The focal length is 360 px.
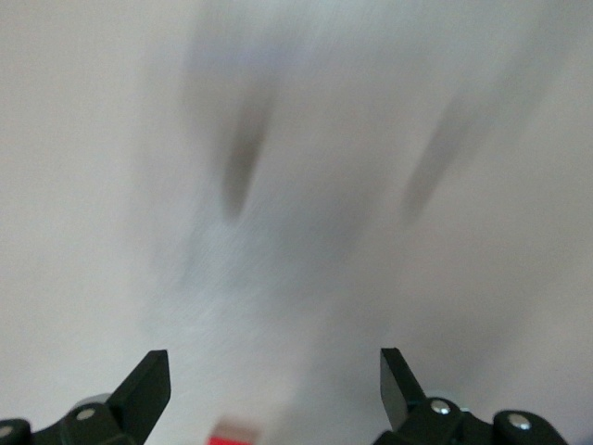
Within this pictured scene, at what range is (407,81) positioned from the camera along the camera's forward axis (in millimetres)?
170

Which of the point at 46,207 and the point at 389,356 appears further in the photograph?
the point at 46,207

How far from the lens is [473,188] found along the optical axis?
0.193 m

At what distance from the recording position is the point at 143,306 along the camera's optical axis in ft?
0.790

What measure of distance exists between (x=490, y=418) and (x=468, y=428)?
0.752 ft

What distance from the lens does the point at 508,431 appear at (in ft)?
0.301

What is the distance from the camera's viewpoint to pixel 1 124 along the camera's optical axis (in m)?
0.187

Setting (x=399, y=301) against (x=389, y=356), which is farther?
(x=399, y=301)

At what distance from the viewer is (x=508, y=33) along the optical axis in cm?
15.9

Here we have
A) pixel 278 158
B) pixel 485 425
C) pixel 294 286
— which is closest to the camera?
pixel 485 425

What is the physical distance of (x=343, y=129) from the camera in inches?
7.14

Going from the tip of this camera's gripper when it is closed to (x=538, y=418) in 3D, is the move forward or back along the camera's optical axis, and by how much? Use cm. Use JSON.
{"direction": "back", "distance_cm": 6.8}

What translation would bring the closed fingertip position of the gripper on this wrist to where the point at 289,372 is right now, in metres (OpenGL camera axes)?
(0.004, -0.050, -0.101)

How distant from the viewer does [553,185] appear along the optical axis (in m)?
0.191

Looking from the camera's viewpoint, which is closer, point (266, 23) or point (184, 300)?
point (266, 23)

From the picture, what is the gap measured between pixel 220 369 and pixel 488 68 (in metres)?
0.254

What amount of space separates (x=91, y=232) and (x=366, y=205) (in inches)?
6.49

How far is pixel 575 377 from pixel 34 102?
0.384m

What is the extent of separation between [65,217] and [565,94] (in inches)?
10.85

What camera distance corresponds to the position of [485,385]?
0.864ft

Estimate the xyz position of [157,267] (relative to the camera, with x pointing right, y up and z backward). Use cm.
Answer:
(-8.9, -2.7, -22.6)

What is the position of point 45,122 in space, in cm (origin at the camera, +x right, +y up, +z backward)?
(-13.2, 5.3, -18.6)

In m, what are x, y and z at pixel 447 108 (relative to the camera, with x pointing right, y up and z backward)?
(0.073, 0.056, -0.175)

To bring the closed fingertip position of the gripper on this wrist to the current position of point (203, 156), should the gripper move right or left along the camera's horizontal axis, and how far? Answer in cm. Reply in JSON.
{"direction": "left", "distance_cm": 4.0}

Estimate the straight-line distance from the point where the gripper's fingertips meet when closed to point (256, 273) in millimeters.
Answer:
69

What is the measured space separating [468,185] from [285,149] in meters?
0.100

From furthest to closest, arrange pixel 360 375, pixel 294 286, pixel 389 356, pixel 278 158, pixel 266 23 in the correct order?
1. pixel 360 375
2. pixel 294 286
3. pixel 278 158
4. pixel 266 23
5. pixel 389 356
